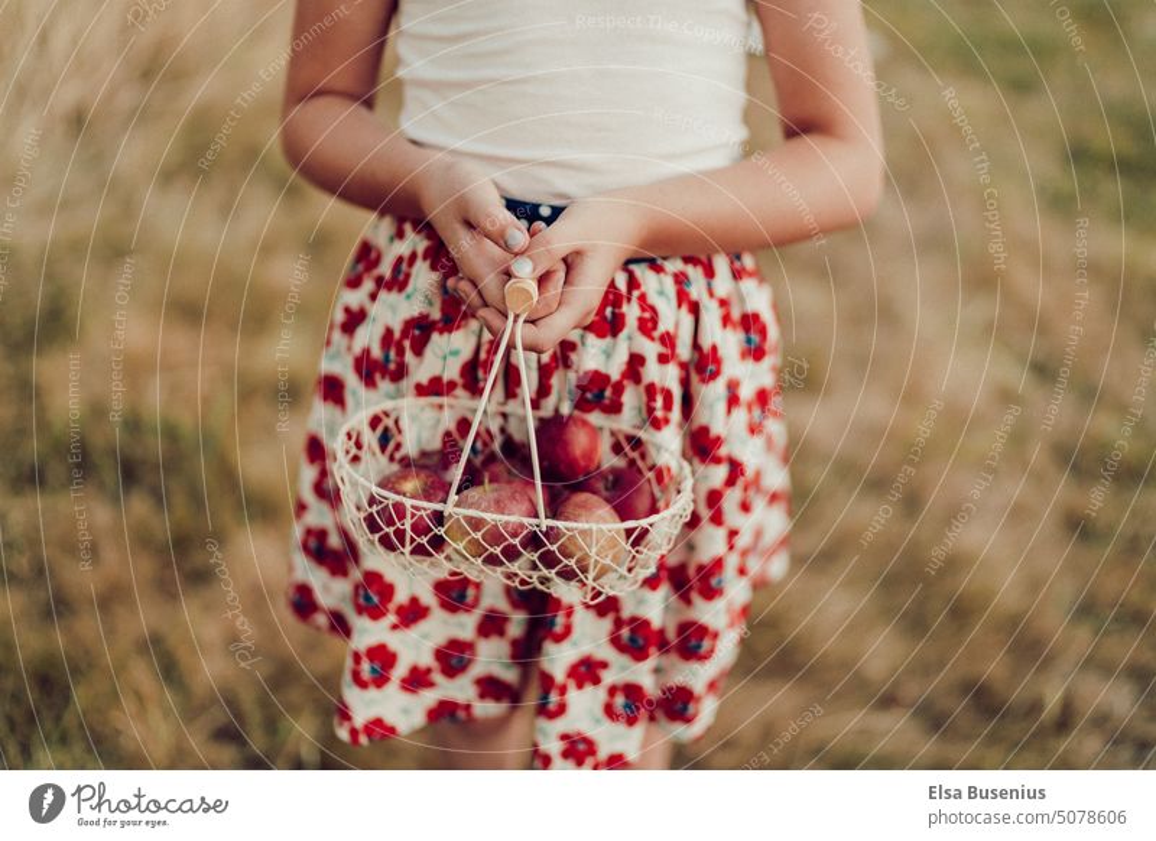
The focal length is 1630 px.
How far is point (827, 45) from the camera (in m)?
1.193
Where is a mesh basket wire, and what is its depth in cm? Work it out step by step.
Location: (487, 533)
Edge pixels: (334, 455), (678, 531)
Size in pixels = √((678 − 334)² + (531 − 455)²) = 352 px
Physical size ≈ 25.1 cm
Depth = focal length × physical size ÷ size in pixels = 1630 × 25.1 ÷ 352 = 116.2 cm
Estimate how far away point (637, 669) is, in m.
1.307
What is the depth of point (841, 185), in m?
1.240
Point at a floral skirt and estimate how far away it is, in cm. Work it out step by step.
Location: (502, 629)
Edge pixels: (406, 733), (692, 260)
Size in pixels = √((692 − 406)² + (733 − 260)²) = 553 px
Physical size ≈ 43.9 cm
Depth = focal length × physical size ÷ size in pixels = 1630 × 43.9 ÷ 553 = 129.4 cm
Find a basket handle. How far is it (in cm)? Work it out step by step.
Location: (515, 324)
Edge pixels: (520, 278), (544, 526)
Size in pixels = √((544 − 520)² + (526 − 278)²) = 249 px
Physical size ≈ 16.7 cm
Depth = focal length × physical size ÷ size in pixels = 1630 × 16.7 ÷ 249 = 109.3 cm
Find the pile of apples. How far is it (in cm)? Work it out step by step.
Location: (518, 497)
Edge pixels: (364, 518), (653, 497)
Size in pixels = √((653 − 364)² + (518 − 497)²) = 290 px
Physical size ≈ 20.5 cm
Depth = focal length × physical size ÷ size in pixels = 1630 × 20.5 ÷ 290 = 115.2 cm
